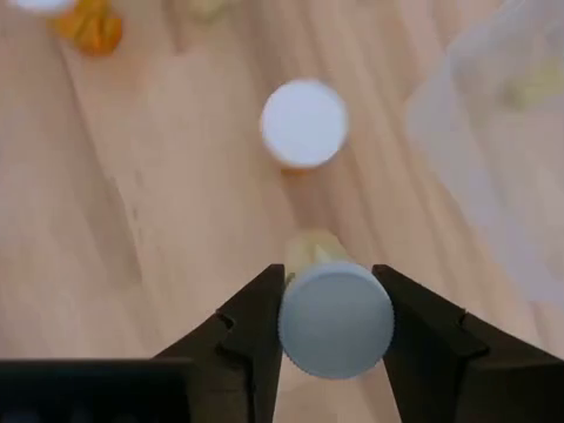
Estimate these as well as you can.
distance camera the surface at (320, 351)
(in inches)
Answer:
3.4 inches.
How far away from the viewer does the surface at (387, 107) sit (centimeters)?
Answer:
27.1 centimeters.
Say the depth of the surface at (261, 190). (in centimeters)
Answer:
26.6 centimeters.
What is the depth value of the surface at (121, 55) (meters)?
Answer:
0.264 meters.
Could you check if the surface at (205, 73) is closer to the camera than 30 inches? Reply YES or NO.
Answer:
YES.
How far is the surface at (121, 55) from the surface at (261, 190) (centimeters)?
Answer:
13.3 centimeters.
